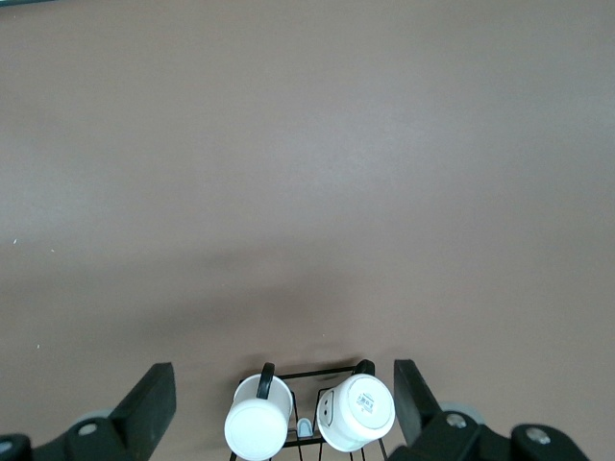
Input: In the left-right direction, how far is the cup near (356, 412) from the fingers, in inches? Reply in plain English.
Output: The left/right displacement of the cup near (356, 412) relative to the tool tip is 3.0 inches right.
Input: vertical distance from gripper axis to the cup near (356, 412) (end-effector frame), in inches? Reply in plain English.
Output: Aligning the fingers with the cup near (356, 412), as seen in the wrist camera, takes a vertical move of 8.7 inches down.
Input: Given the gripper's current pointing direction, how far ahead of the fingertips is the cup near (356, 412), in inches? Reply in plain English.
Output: Ignoring sideways offset, the cup near (356, 412) is ahead of the fingertips along the gripper's axis by 12.2 inches.
